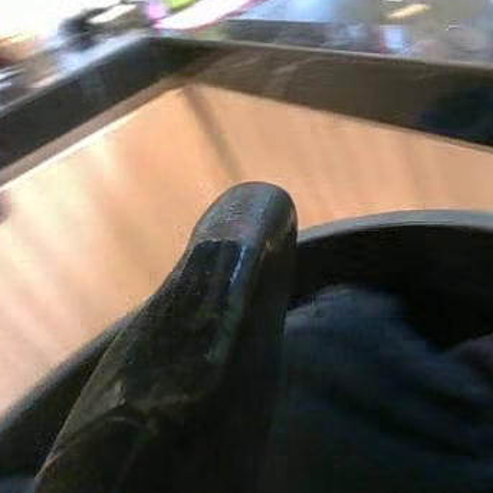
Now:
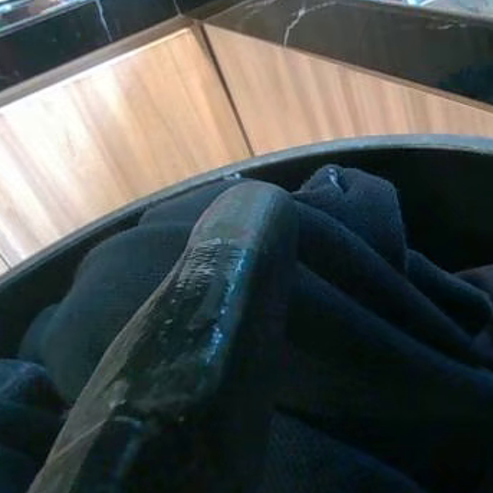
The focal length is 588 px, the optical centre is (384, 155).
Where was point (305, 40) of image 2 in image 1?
[295, 94]
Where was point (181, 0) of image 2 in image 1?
[169, 62]
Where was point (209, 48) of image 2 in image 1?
[201, 106]
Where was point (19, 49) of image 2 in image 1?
[15, 126]
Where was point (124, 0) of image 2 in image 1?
[113, 68]
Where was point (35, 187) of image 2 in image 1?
[40, 261]
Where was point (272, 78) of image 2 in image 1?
[264, 130]
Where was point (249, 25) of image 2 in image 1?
[237, 82]
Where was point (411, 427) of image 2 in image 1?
out of view
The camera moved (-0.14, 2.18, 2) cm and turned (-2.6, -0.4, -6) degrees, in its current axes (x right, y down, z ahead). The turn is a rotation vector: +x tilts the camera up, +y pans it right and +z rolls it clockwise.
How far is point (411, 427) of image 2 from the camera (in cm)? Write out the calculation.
Match in image 1: out of view, so can't triangulate
Depth by eye ≈ 13.0 cm
